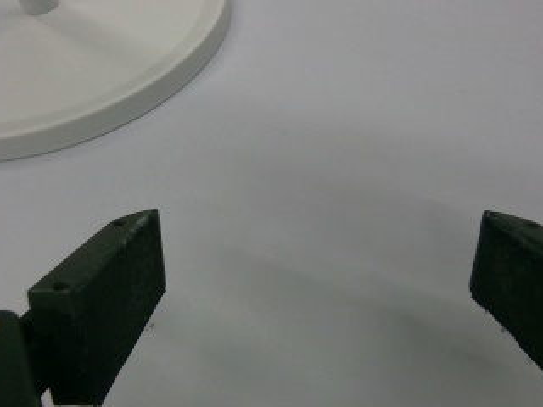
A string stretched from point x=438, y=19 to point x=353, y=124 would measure 9.0 cm.
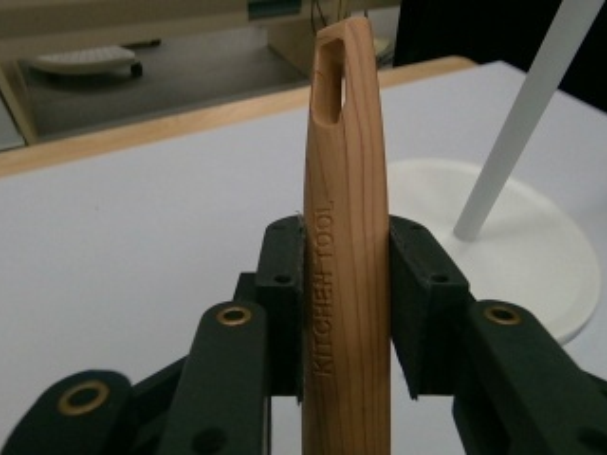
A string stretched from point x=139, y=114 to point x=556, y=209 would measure 146.2 cm.
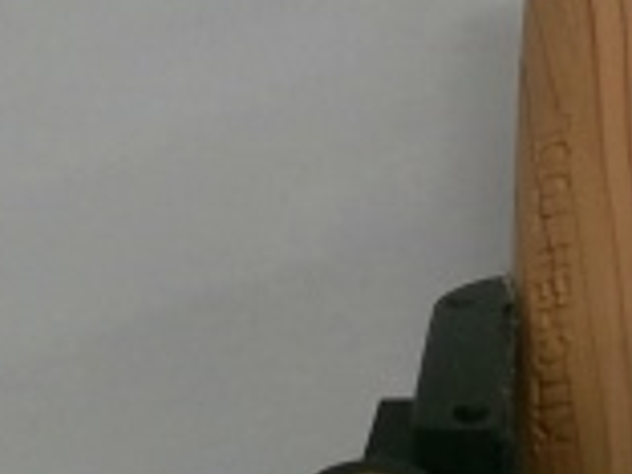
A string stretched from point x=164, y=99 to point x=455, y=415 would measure 8.9 cm.
